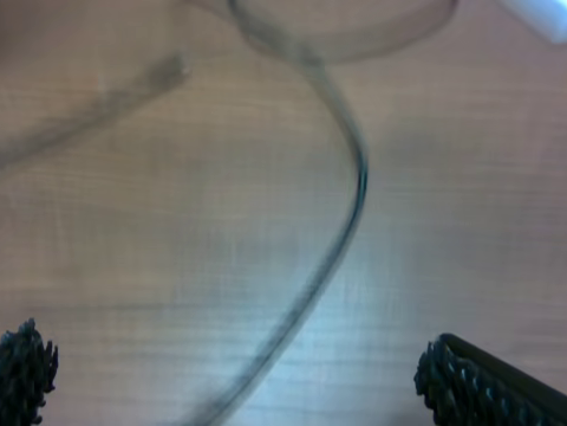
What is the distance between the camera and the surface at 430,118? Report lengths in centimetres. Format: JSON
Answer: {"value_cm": 25.2}
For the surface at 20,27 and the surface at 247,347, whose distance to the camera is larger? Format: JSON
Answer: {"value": "surface at 20,27"}
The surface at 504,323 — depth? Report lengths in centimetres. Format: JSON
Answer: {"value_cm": 19.0}
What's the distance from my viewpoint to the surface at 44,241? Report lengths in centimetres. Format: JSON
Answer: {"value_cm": 22.3}
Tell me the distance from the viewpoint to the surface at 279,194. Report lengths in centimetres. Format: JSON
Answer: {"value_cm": 23.1}
